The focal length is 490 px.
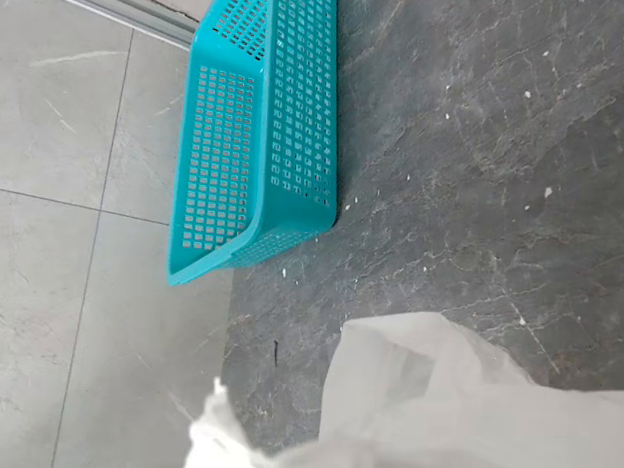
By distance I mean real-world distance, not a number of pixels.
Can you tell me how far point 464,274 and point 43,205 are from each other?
0.568 m

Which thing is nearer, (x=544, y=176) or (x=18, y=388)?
(x=544, y=176)

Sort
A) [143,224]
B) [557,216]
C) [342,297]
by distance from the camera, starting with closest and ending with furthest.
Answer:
[557,216] < [342,297] < [143,224]

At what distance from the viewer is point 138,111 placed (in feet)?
2.449

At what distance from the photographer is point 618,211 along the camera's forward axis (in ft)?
0.877

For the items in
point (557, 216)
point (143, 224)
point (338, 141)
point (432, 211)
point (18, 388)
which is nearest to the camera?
point (557, 216)

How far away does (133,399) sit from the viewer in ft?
2.318

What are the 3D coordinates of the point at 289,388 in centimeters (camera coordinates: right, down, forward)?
(-2.2, 15.2, 52.4)

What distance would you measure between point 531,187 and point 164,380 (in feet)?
1.946

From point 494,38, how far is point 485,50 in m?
0.010

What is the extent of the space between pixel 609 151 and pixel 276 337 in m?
0.392

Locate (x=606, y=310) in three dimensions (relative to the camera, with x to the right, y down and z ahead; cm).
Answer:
(16.4, 3.9, 26.5)

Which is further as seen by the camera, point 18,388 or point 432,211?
point 18,388

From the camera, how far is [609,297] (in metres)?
0.264

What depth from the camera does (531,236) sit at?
1.020 ft

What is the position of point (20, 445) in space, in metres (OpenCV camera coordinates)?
(-0.361, 0.244, 0.632)

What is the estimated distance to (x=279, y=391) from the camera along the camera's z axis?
0.541 m

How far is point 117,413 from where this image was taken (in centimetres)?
69.3

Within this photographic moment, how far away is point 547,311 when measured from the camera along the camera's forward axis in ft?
0.963

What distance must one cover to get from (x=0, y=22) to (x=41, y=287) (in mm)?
330

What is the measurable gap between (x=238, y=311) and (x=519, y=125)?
442mm

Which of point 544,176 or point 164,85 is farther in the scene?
point 164,85

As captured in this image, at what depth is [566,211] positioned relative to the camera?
29.3cm
